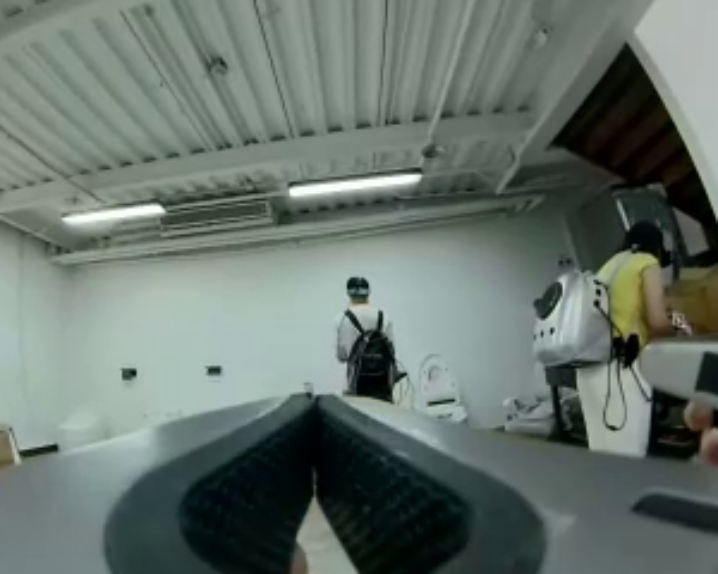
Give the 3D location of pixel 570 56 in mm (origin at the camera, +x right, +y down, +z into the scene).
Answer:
(1531, -1519, 2030)

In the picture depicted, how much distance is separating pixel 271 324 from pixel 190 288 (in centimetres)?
114.8

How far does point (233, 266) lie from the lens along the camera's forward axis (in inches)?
168.46

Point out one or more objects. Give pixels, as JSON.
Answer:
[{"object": "distant person", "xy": [367, 345]}]

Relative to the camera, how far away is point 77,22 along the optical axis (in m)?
1.121

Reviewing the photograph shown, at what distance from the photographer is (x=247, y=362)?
410.9cm

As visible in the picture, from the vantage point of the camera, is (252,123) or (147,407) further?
(147,407)

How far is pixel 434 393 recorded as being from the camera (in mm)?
3922

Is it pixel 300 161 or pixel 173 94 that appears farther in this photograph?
pixel 300 161

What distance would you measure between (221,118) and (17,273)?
3.471 meters

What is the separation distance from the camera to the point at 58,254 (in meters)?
3.923

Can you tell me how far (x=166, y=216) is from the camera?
3531 millimetres

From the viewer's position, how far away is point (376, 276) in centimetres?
428.8

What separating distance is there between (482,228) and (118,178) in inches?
160.73

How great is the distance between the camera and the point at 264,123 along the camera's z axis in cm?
254.9

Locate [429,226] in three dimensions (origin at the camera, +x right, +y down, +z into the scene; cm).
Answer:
(87.7, -73.4, 439.0)

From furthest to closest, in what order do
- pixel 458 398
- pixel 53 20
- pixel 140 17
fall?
pixel 458 398, pixel 140 17, pixel 53 20

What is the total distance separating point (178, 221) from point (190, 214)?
166mm
